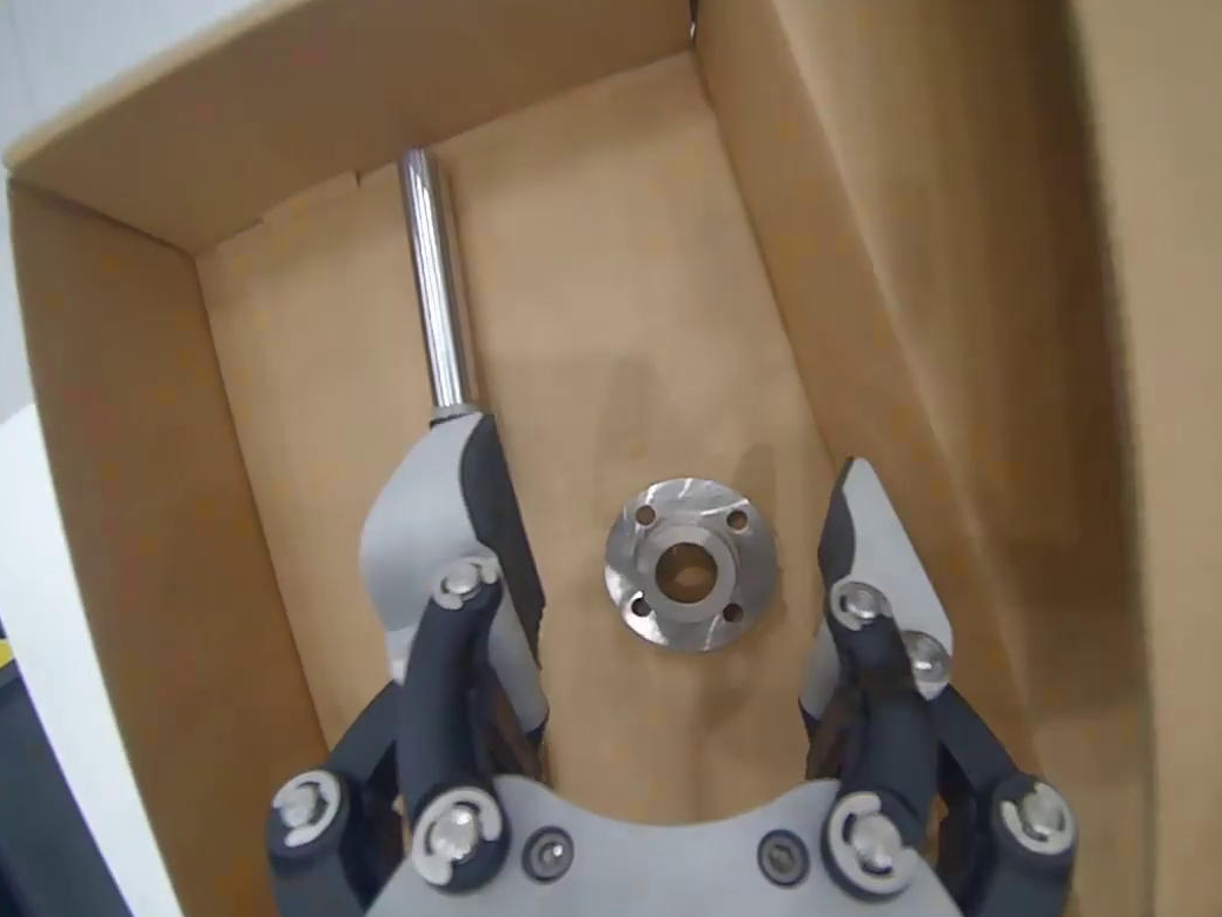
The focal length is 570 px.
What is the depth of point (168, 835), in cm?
13.8
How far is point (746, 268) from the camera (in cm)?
18.3
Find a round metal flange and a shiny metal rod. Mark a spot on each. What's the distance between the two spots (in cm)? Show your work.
Round metal flange: pixel (692, 582), depth ≈ 18.4 cm
Shiny metal rod: pixel (432, 280), depth ≈ 18.0 cm
Gap in the image plane ≈ 12.9 cm
Depth gap = 18.4 - 18.0 = 0.4 cm
Distance = √(gap in the image plane² + depth gap²) = √(12.9² + 0.4²) = 12.9 cm
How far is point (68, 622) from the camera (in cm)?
21.8
